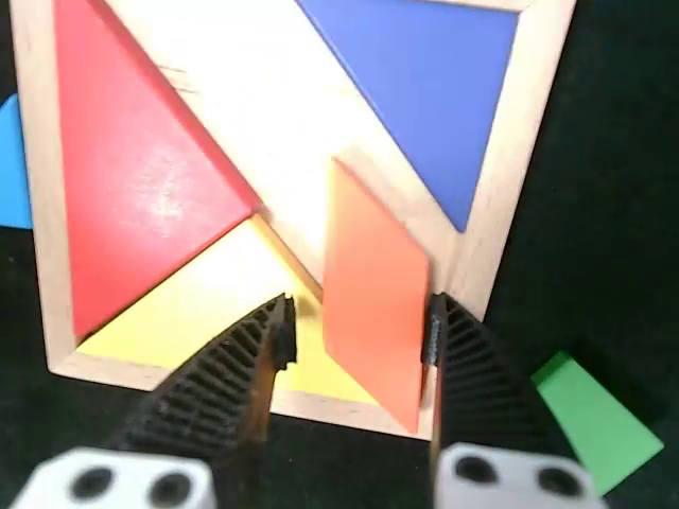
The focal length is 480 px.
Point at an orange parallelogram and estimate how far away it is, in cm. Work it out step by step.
Position in the image: (377, 298)
Endpoints: (322, 292), (428, 299)
Apparent size = sqrt((428 - 322)^2 + (299 - 292)^2) = 106 px
Actual size: about 2.8 cm
Depth = focal length * actual size / apparent size = 480 * 2.8 / 106 = 12.7 cm
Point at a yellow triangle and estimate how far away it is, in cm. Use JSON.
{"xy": [203, 323], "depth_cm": 13.7}
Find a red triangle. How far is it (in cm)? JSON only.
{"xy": [139, 191], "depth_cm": 12.2}
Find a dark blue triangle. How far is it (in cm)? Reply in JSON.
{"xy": [424, 86], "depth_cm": 10.9}
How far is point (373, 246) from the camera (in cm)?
12.3
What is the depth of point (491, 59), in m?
0.11
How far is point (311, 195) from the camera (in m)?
0.12
